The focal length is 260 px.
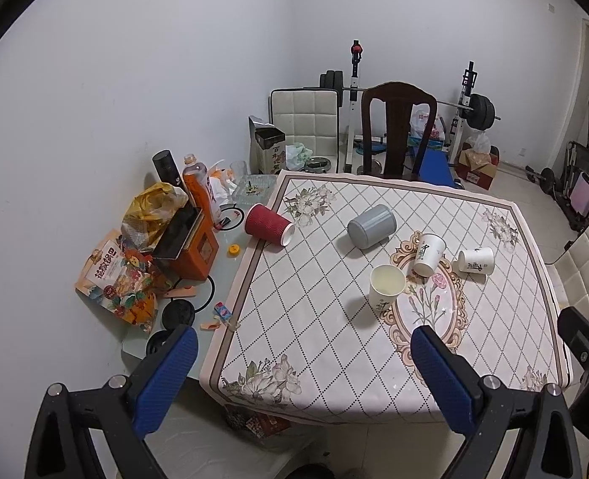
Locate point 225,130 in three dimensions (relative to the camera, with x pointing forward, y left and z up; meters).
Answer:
(0.979, 0.288, 0.450)

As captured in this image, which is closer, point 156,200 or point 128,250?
point 128,250

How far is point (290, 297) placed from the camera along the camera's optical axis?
1.856 feet

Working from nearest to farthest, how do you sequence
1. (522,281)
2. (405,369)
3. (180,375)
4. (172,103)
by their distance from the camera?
(180,375) < (405,369) < (522,281) < (172,103)

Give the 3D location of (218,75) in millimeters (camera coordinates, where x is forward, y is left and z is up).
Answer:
(831, 297, 637)

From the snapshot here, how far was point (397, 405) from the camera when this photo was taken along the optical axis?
0.380m

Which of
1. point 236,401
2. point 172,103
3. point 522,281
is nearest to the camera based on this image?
point 236,401

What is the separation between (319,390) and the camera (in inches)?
16.57

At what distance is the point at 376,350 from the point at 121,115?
2.532ft

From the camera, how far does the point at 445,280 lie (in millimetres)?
552

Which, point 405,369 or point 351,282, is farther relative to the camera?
point 351,282

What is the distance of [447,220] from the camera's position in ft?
2.247

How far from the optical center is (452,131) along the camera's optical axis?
1.974m

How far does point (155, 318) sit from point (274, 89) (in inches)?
58.84

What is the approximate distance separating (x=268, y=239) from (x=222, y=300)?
0.620 feet

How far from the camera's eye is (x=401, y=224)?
0.689 meters

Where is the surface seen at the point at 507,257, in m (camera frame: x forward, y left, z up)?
(0.572, -0.628, -0.045)

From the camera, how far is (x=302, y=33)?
1.747 m

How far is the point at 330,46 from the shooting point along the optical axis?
1.794m

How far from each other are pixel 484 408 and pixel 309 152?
152.0cm

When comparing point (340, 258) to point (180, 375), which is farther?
point (340, 258)

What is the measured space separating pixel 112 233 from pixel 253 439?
66.5cm

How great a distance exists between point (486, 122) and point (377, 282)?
6.750 ft
